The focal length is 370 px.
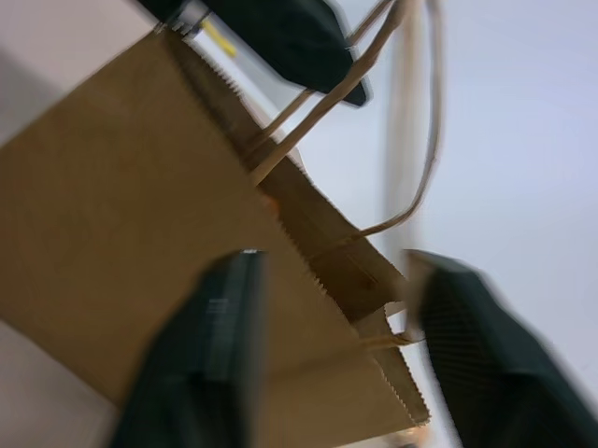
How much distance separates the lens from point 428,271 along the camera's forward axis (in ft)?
0.294

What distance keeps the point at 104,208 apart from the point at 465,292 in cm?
11.3

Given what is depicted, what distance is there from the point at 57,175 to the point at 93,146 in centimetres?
1.8

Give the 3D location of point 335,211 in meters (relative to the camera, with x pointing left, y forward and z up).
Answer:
(-0.029, 0.245, 0.009)

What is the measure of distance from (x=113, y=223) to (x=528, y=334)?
12.2 centimetres

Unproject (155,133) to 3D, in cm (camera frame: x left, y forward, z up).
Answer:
(4.3, 11.3, 2.8)

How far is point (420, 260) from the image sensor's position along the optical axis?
0.313 feet

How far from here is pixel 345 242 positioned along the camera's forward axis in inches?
9.83

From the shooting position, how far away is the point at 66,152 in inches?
4.65

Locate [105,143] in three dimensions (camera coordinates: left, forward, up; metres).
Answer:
(0.060, 0.116, 0.026)

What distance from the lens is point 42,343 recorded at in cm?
16.2

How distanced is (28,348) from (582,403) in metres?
0.195

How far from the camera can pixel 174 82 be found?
0.109 meters

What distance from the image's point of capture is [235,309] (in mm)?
66

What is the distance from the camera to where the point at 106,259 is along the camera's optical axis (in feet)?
0.429

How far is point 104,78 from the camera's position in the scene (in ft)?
0.362

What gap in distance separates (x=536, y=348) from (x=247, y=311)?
53 millimetres
